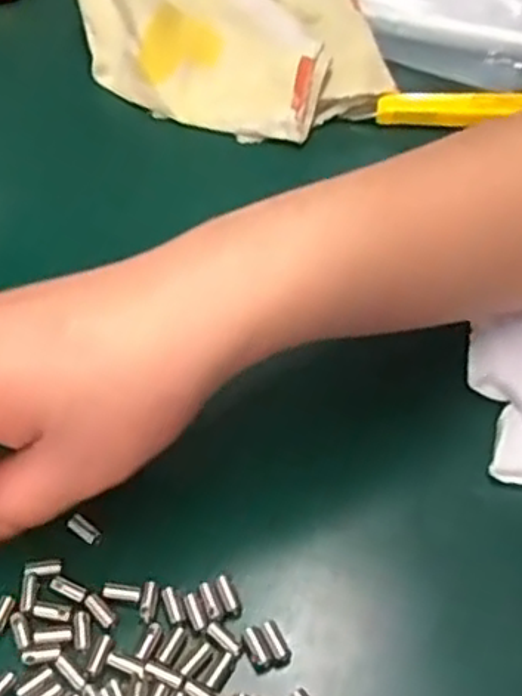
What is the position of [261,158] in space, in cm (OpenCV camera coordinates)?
(-0.1, -9.6, 44.4)

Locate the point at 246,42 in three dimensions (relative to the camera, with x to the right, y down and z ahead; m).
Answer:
(-0.009, -0.156, 0.449)

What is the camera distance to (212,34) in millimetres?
450

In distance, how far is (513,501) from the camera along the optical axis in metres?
0.31

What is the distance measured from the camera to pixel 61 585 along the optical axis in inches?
11.07

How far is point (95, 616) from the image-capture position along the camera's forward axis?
0.902ft

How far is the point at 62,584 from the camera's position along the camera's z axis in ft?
0.92

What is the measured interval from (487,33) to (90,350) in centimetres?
33.7

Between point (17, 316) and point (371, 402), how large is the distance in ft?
0.54

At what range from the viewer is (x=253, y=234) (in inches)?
10.26

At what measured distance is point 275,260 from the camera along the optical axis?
0.25m

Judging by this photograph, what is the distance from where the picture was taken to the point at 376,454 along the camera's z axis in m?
0.35

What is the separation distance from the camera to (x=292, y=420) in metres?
0.36

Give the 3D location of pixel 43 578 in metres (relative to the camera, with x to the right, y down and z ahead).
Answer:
(-0.073, 0.078, 0.283)

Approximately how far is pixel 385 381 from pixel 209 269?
12.1cm

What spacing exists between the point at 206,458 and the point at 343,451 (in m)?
0.06
